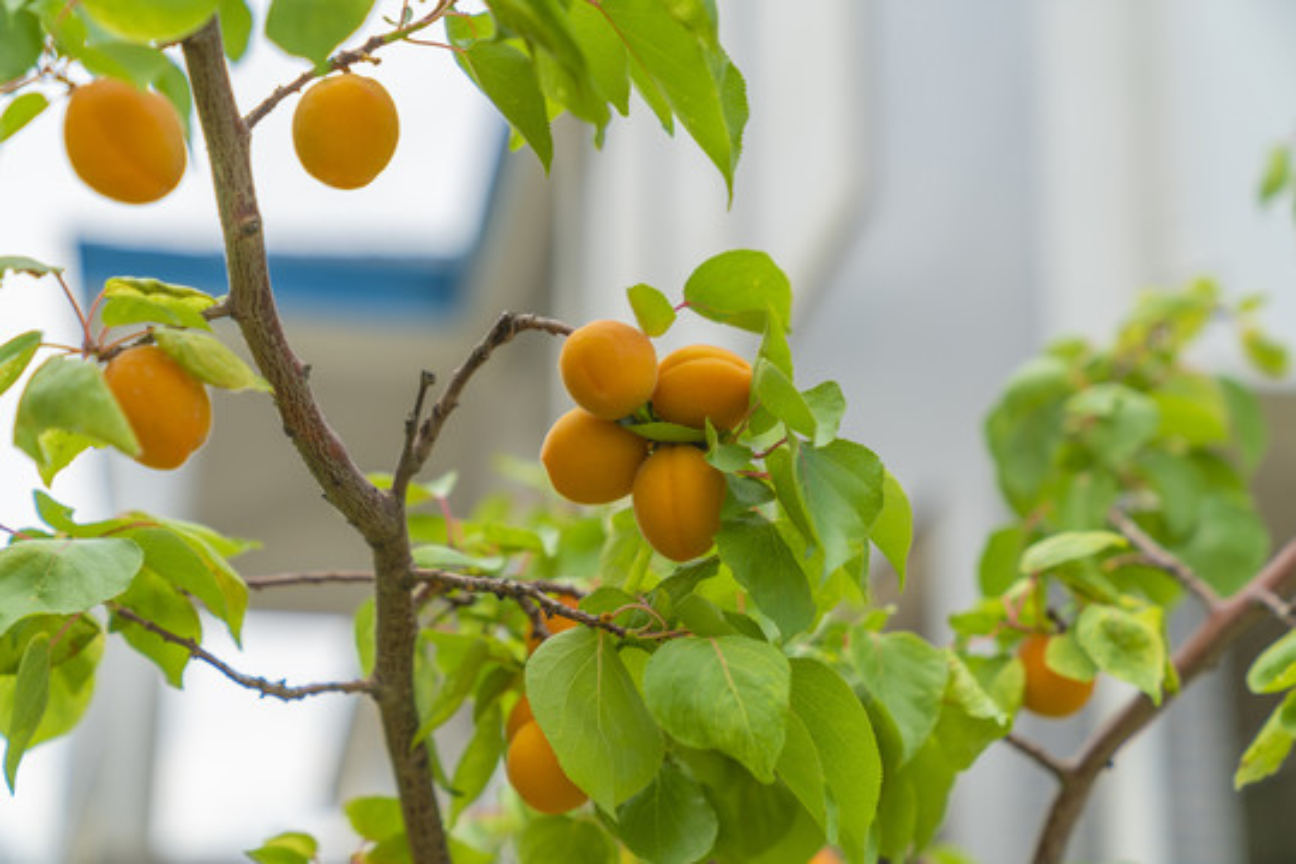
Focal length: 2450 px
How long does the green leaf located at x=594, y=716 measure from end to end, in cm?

6.5 centimeters.

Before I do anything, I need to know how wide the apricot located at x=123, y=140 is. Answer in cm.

4.2 centimeters.

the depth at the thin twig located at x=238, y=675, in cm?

97.6 centimeters.

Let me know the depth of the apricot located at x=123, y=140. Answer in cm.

86.7 centimeters.

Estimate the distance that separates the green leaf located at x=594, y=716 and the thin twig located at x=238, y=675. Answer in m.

0.163 meters.

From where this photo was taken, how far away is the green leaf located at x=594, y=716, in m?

0.898 meters.

